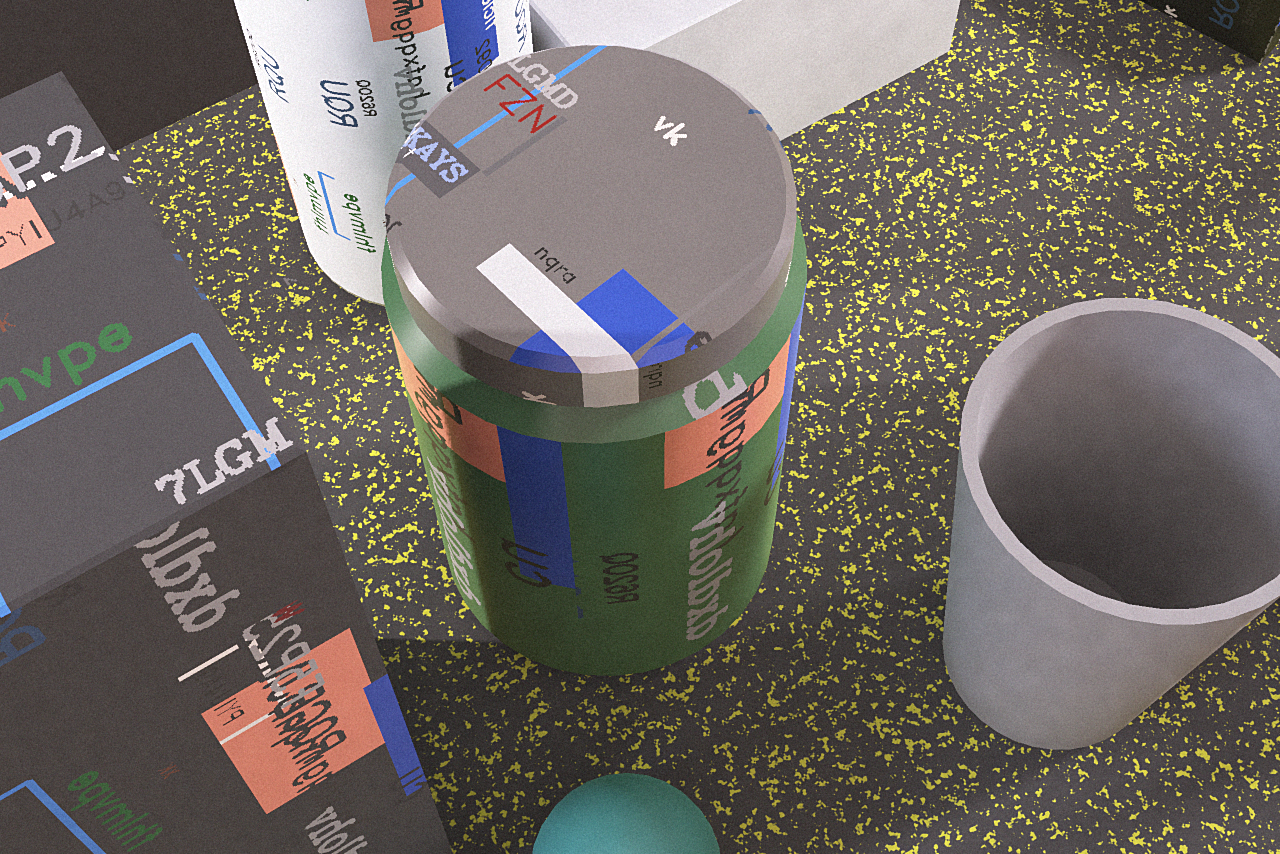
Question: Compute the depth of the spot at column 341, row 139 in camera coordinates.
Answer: 38.6 centimetres

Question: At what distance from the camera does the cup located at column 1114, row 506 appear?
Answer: 38.2 centimetres

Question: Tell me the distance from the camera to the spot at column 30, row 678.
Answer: 20.4 centimetres

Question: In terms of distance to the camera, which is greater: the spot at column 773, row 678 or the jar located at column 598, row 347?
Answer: The spot at column 773, row 678

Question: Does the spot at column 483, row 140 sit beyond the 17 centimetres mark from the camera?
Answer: Yes

